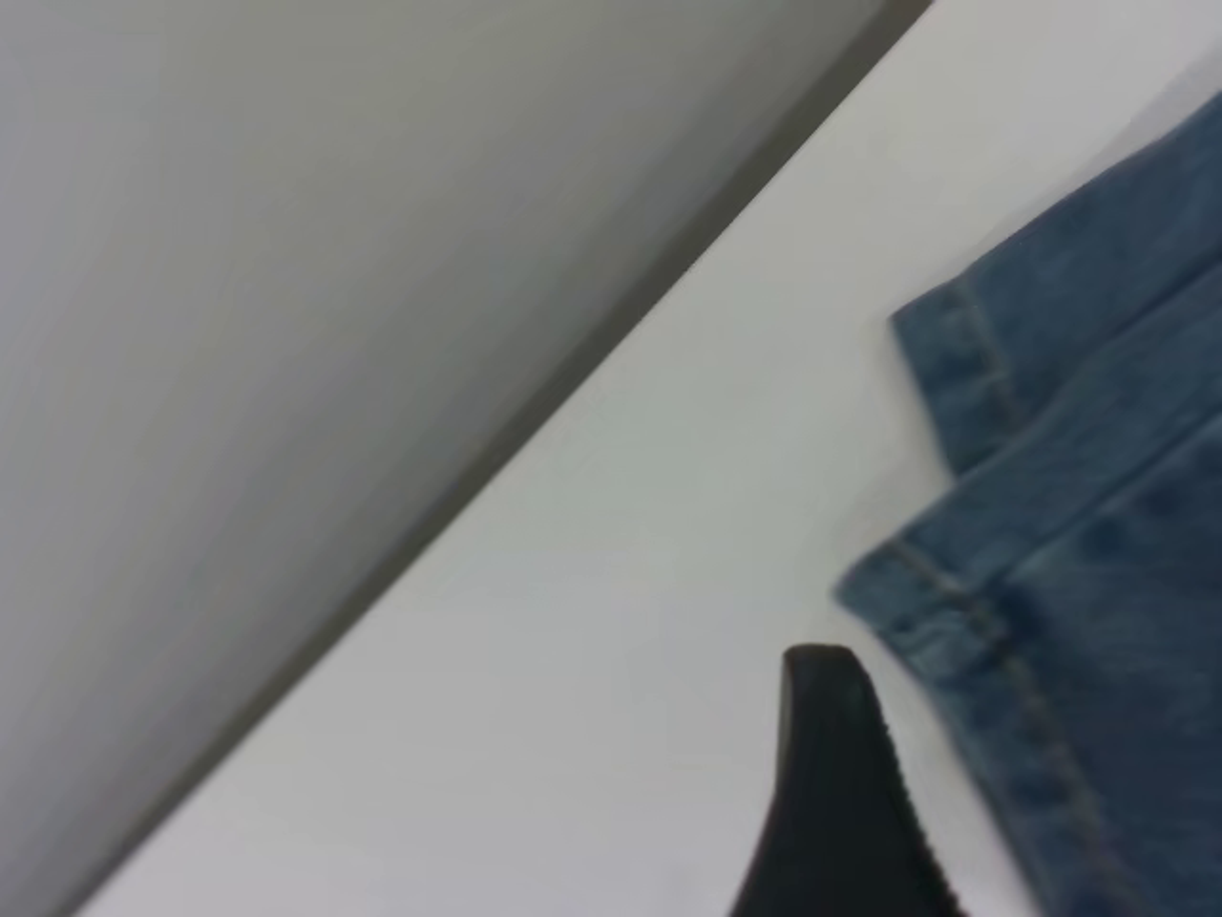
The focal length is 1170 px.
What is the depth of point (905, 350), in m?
0.27
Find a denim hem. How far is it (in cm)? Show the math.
Position in the image: (1020, 763)
Opposite edges: (966, 762), (1049, 707)
Apparent size = √((1049 - 966)² + (762 - 707)²) = 100 px
True size ≈ 2.2 cm
Depth = focal length × true size / apparent size = 1170 × 2.2 / 100 = 25.7 cm
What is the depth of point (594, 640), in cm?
31.1
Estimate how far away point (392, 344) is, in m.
0.38
